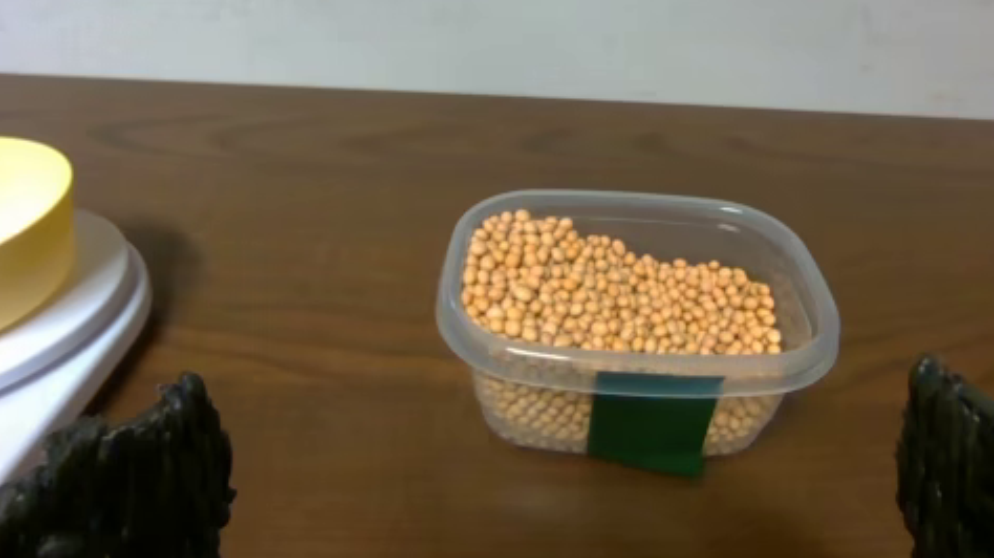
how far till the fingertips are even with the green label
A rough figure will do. Around 14 cm to go.
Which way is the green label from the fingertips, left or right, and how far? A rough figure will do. Around 4 cm to the right.
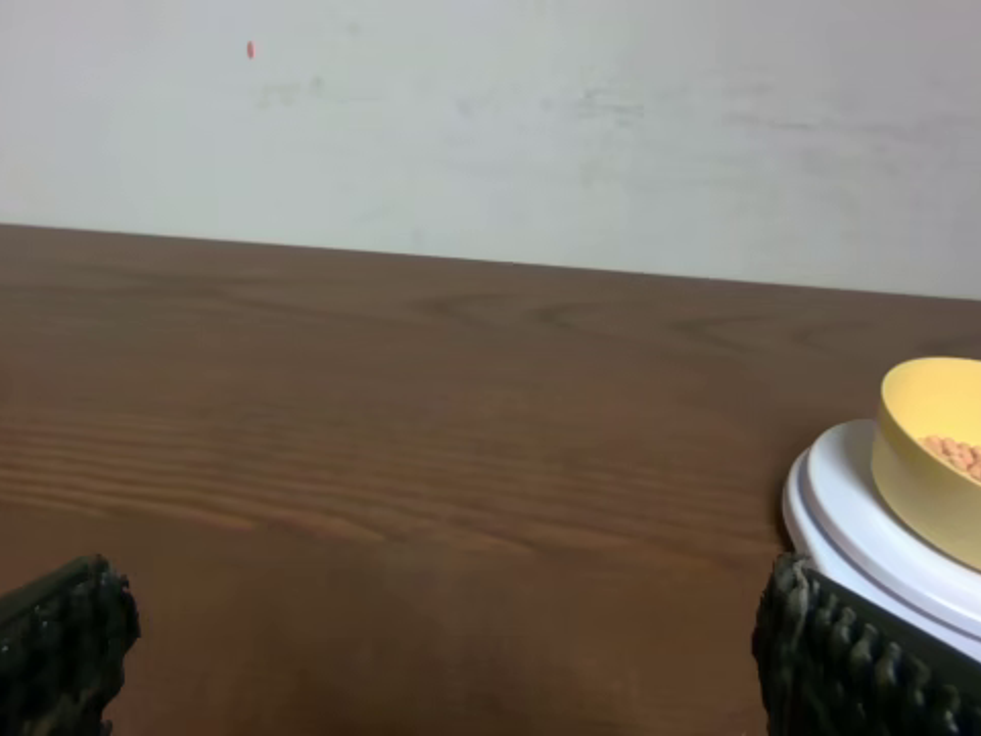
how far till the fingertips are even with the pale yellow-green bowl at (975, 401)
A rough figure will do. Around 22 cm to go.
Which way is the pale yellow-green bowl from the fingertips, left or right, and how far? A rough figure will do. Around 26 cm to the right.
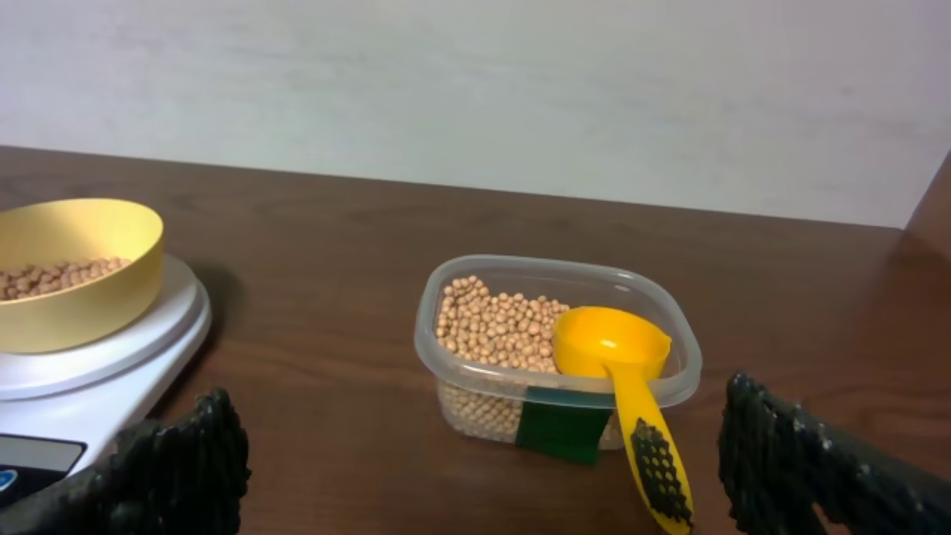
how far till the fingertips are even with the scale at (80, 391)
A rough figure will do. Around 14 cm to go.
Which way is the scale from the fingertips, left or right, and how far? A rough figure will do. Around 22 cm to the left.
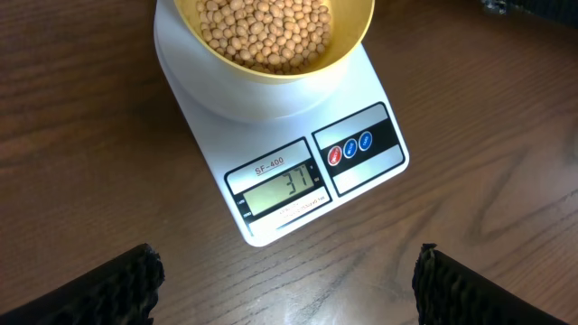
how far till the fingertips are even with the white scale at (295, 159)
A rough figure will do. Around 13 cm to go.
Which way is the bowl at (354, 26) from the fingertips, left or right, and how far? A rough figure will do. Around 4 cm to the right.
